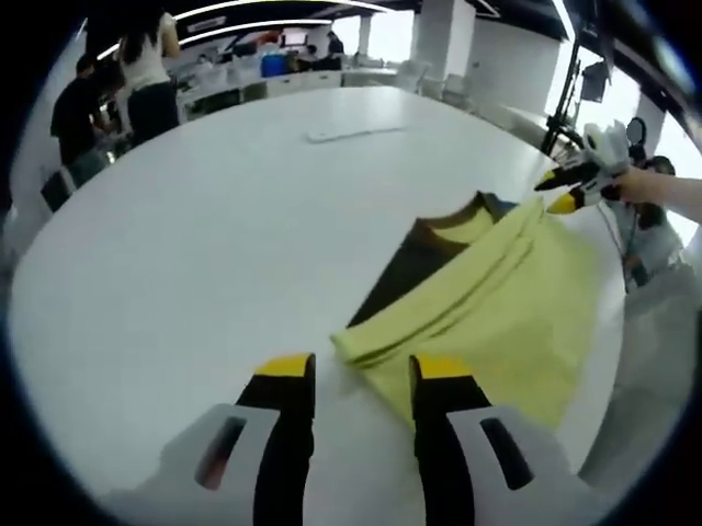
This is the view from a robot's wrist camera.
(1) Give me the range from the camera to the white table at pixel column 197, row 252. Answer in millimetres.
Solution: Depth: 194 millimetres.
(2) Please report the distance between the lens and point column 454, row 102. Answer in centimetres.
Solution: Roughly 270 centimetres.
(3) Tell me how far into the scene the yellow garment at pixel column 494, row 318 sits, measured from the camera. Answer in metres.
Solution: 0.16 metres, roughly.
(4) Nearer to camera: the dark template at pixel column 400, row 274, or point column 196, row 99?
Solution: The dark template at pixel column 400, row 274 is closer.
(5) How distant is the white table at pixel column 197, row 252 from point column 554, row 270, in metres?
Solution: My estimate is 0.39 metres.
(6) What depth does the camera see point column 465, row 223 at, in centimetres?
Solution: Its depth is about 24 centimetres.
